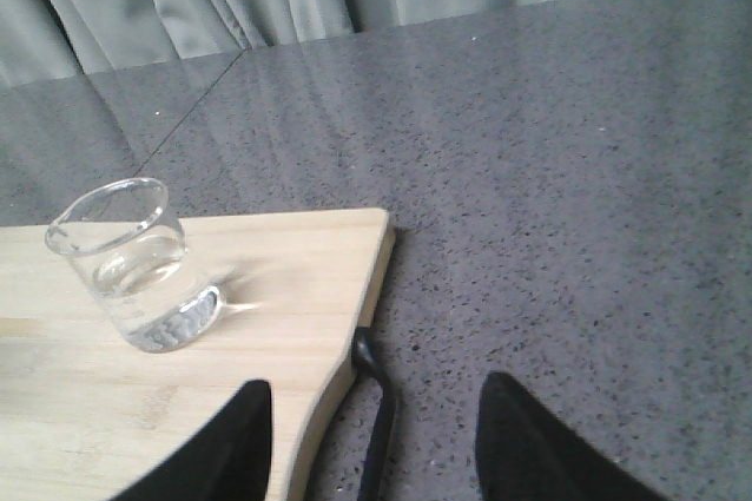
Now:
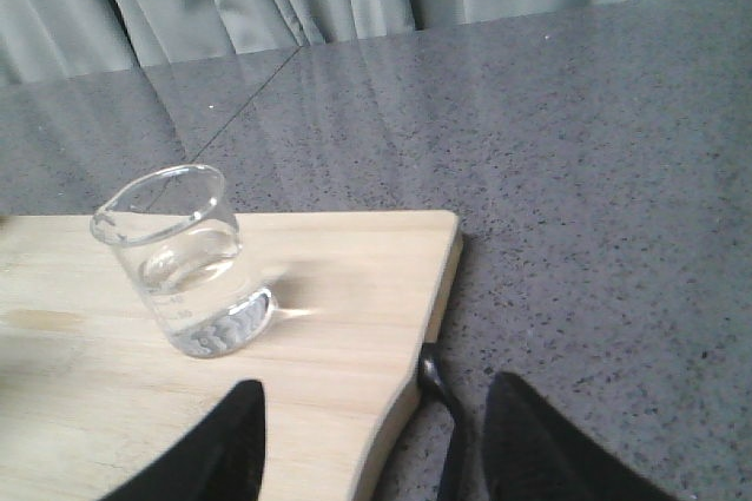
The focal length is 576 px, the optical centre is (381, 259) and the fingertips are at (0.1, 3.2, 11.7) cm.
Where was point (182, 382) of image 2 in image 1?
[138, 375]
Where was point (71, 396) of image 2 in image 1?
[35, 394]
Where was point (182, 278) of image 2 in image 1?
[134, 281]
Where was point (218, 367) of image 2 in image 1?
[171, 359]
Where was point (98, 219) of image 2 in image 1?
[52, 232]
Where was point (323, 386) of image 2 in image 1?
[267, 370]
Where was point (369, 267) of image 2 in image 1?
[308, 262]
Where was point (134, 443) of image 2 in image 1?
[97, 431]
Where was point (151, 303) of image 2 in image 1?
[105, 305]
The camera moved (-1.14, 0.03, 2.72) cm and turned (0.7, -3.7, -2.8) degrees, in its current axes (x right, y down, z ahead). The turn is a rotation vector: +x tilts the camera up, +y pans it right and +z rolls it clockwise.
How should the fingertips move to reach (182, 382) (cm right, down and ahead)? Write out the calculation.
Same point in image 1: (138, 375)
Lens distortion: small
Corrected for the turn = (138, 375) rotated by (-0.7, 3.7, 2.8) degrees = (175, 369)
Shift in y = 369 - 382 = -13 px
Pixels from centre = 369 - 259 = 110 px
Depth = (focal length · move down - pixels from centre · move ahead) / shift = (576 · 0.03 - 110 · 2.72) / (-13) = (17.28 - 299.2) / (-13) = -281.92 / (-13) = 21.7 cm
Right of the camera = (x - centre x) · depth / focal length = (182 - 381) · 21.7 / 576 = -7.5 cm
Down from the camera = (y - centre y) · depth / focal length = (382 - 259) · 21.7 / 576 = 4.6 cm
From the fingertips = (right, down, depth) - fingertips = (-7.5, 4.6, 21.7) - (0.1, 3.2, 11.7) = (-7.6, 1.4, 10.0) cm
Is that point where the fingertips would close? no
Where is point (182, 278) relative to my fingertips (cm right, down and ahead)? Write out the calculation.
Same point in image 1: (134, 281)
Lens distortion: small
Corrected for the turn = (134, 281) rotated by (-0.7, 3.7, 2.8) degrees = (176, 277)
Shift in x = 176 - 182 = -6 px, too small to triangulate
Depth by eye ≈ 20.2 cm
Right of the camera = (x - centre x) · depth / focal length = (182 - 381) · 20.2 / 576 = -7.0 cm
Down from the camera = (y - centre y) · depth / focal length = (278 - 259) · 20.2 / 576 = 0.7 cm
From the fingertips = (right, down, depth) - fingertips = (-7.0, 0.7, 20.2) - (0.1, 3.2, 11.7) = (-7.1, -2.5, 8.5) cm
Is that point where the fingertips would close? no
